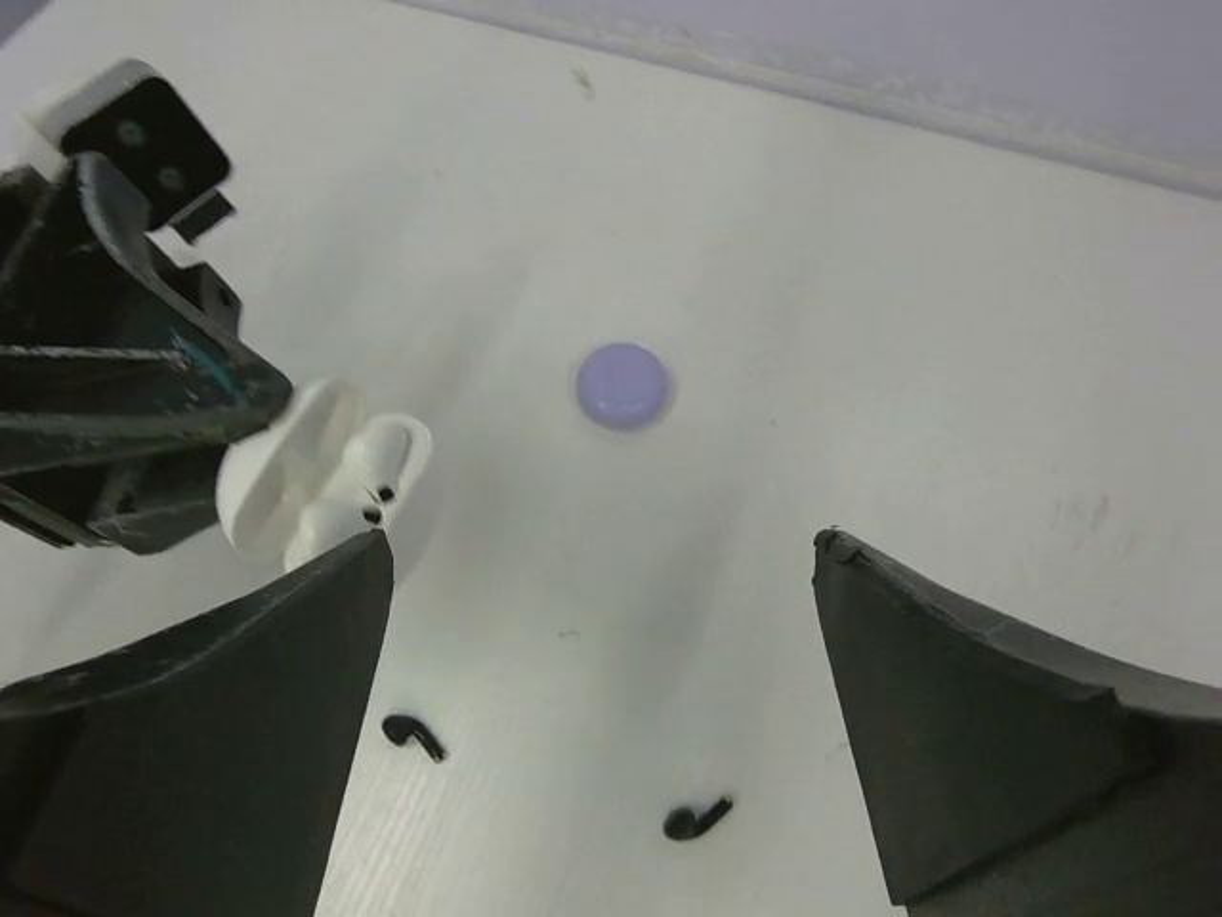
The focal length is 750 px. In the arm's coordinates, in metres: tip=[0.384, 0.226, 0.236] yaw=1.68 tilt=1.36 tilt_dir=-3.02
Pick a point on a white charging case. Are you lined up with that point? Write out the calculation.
White charging case: at (329, 476)
Where the gripper would land if lowered vertically: (633, 711)
Gap right in the image ≈ -0.063 m
Gap up in the image ≈ 0.021 m
Image right, in the arm's axes = (cos(yaw), sin(yaw)) = (cos(1.68), sin(1.68)) = (-0.109, 0.994)
Image up, in the arm's axes = (-sin(yaw), cos(yaw)) = (-0.994, -0.109)
Move = gap right · image right + gap up · image up = -0.063 · (-0.109, 0.994) + 0.021 · (-0.994, -0.109) = (-0.014, -0.065) m
Goal = tip + move = (0.384, 0.226) + (-0.014, -0.065) = (0.370, 0.161) m
Distance to move = √((-0.014)² + (-0.065)²) = 0.066 m
Lined up (within 0.02 m)? 0.066 ≥ 0.02, so no
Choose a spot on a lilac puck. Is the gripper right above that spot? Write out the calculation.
Lilac puck: at (621, 377)
Where the gripper would land if lowered vertically: (633, 711)
Gap right in the image ≈ -0.004 m
Gap up in the image ≈ 0.167 m
Image right, in the arm's axes = (cos(yaw), sin(yaw)) = (cos(1.68), sin(1.68)) = (-0.109, 0.994)
Image up, in the arm's axes = (-sin(yaw), cos(yaw)) = (-0.994, -0.109)
Move = gap right · image right + gap up · image up = -0.004 · (-0.109, 0.994) + 0.167 · (-0.994, -0.109) = (-0.166, -0.022) m
Goal = tip + move = (0.384, 0.226) + (-0.166, -0.022) = (0.218, 0.204) m
Distance to move = √((-0.166)² + (-0.022)²) = 0.167 m
Lined up (within 0.02 m)? 0.167 ≥ 0.02, so no
